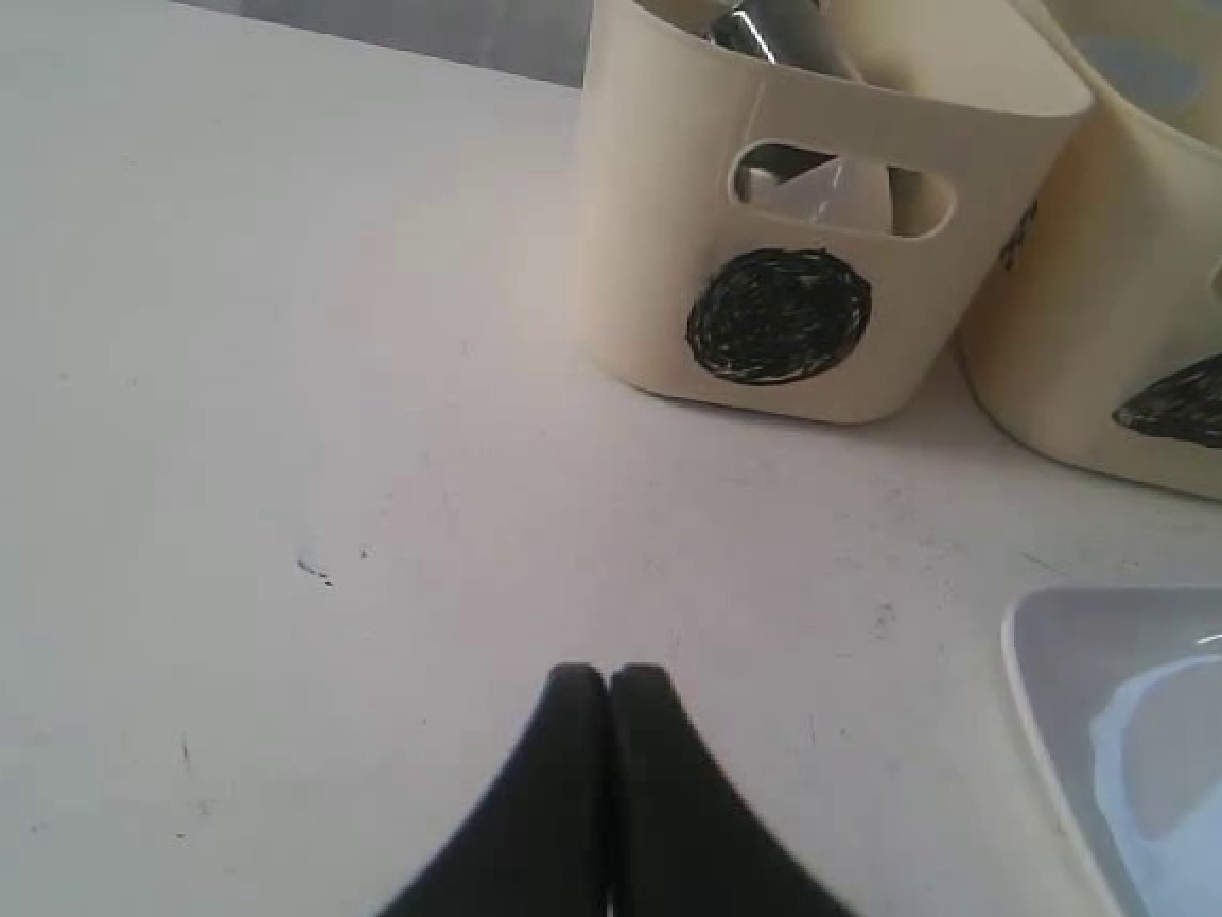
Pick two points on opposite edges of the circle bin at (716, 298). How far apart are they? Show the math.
Real size ≈ 15.7 cm
Opposite edges: (580, 211), (1021, 211)
Size in the image = 1021 - 580 = 441 px
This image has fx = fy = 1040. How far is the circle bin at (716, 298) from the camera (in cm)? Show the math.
Depth = focal length · real size / size in the image = 1040 · 15.7 / 441 = 37.0 cm
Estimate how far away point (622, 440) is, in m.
0.397
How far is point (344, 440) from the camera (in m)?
0.360
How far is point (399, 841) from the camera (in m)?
0.247
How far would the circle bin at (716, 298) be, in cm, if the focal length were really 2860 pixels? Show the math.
Depth = focal length · real size / size in the image = 2860 · 15.7 / 441 = 101.8 cm
